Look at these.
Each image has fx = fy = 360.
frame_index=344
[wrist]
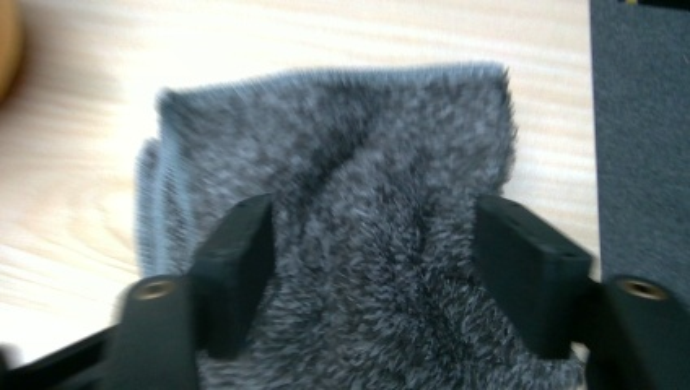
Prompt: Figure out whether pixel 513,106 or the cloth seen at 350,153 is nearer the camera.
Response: The cloth seen at 350,153

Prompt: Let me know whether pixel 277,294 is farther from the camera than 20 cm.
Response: No

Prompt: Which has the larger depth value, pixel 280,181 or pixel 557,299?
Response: Pixel 280,181

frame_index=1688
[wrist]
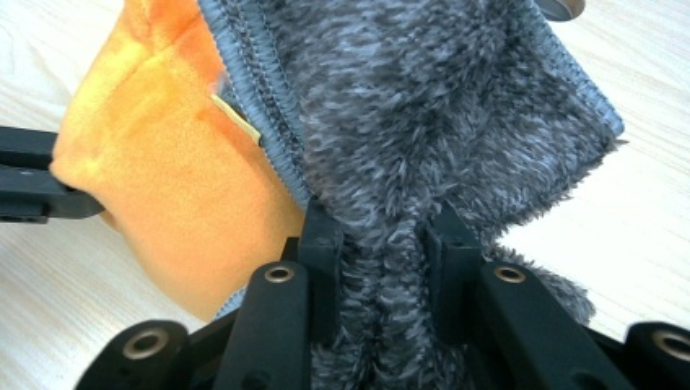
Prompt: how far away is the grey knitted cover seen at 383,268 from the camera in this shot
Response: 8.2 cm

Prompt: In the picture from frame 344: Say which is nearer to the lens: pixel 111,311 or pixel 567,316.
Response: Pixel 567,316

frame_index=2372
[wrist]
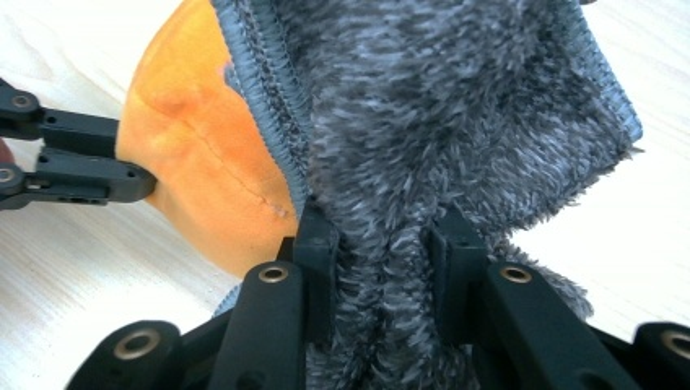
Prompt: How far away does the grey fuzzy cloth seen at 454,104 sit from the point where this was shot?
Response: 7.7 cm

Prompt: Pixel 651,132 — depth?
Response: 22.6 cm

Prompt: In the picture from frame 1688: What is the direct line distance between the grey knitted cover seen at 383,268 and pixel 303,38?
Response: 5.4 cm

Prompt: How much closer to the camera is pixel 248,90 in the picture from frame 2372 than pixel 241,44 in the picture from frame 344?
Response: 10.3 cm

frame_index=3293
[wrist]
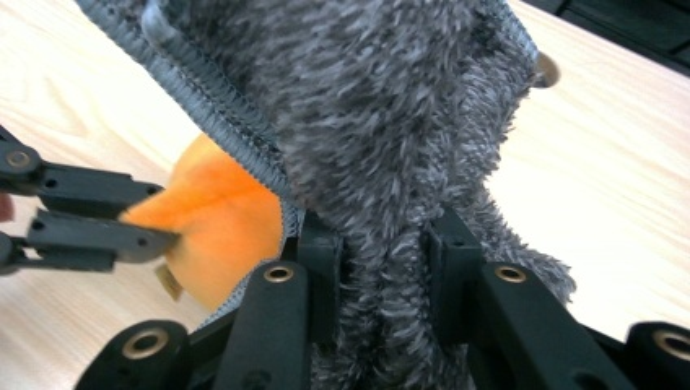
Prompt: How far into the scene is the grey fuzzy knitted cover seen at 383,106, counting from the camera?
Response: 7.5 cm

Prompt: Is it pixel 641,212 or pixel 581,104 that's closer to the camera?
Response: Pixel 641,212

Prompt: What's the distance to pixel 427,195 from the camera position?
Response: 8.7 cm

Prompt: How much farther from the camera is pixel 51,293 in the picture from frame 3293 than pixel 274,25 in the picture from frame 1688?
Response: 12.8 cm

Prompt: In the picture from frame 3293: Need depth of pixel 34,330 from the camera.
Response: 19.8 cm

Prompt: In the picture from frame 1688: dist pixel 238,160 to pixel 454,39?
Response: 5.9 cm

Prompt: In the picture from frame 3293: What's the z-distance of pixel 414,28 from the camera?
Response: 7.2 cm

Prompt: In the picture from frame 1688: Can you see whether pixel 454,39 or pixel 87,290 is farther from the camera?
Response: Pixel 87,290

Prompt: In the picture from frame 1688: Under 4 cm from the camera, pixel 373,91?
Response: No

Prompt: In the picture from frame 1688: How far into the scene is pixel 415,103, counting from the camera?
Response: 7.7 cm

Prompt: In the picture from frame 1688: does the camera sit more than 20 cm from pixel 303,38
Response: No

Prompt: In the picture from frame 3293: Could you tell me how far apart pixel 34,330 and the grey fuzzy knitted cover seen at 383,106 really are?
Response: 23.9 cm

